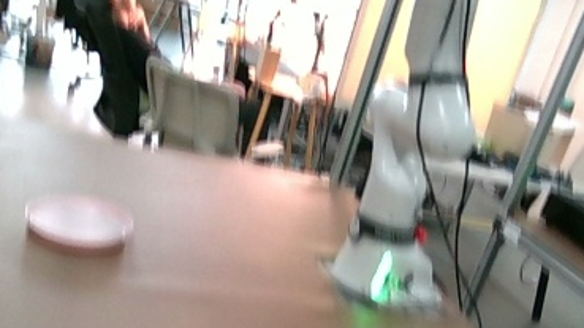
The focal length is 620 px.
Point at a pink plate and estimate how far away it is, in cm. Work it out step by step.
Location: (75, 224)
Edges: (27, 224), (132, 224)
Size in pixels = 132 - 27 = 105 px
Real size ≈ 17.9 cm
Distance = focal length · real size / size in pixels = 620 · 17.9 / 105 = 105.7 cm
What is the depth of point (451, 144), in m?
1.05
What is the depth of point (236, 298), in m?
1.03
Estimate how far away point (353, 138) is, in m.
1.85
